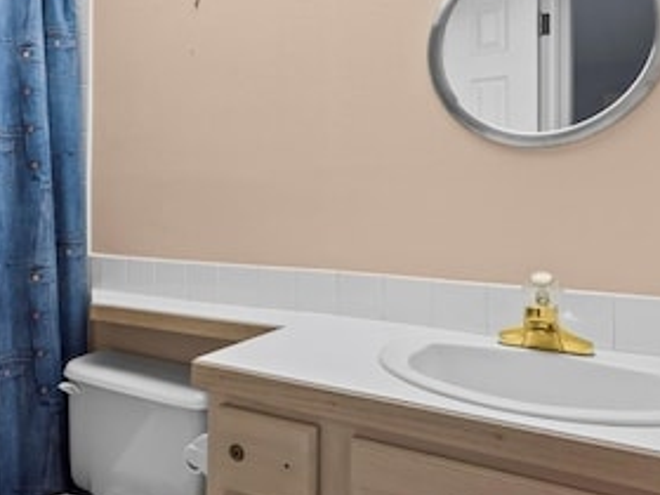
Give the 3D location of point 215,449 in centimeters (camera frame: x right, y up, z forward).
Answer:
(-22, -37, 115)

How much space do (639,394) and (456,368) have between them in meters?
0.30

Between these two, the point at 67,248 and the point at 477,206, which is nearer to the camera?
the point at 477,206

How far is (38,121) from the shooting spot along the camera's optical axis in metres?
1.63

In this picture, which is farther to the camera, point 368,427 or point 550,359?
point 550,359

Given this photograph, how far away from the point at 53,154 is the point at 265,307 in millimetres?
778

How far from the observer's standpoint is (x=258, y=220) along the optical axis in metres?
1.69

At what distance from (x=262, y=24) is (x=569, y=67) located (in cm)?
74

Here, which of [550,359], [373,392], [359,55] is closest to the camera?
[373,392]

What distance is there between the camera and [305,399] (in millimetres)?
1073

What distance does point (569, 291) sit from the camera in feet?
4.63

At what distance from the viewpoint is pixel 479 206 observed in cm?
148

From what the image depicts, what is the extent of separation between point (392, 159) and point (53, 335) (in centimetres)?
105

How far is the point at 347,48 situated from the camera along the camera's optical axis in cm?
156

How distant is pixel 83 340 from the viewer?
1814 mm

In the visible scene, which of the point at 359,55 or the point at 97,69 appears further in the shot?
the point at 97,69

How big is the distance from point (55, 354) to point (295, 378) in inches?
37.6

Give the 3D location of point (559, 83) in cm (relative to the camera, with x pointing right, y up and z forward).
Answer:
(46, 35, 140)

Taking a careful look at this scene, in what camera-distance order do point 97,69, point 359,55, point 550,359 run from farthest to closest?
point 97,69, point 359,55, point 550,359

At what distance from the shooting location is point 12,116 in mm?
1599

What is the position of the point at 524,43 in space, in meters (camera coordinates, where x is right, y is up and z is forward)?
(0.40, 0.44, 1.43)

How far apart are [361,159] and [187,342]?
27.6 inches

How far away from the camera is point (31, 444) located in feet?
5.52
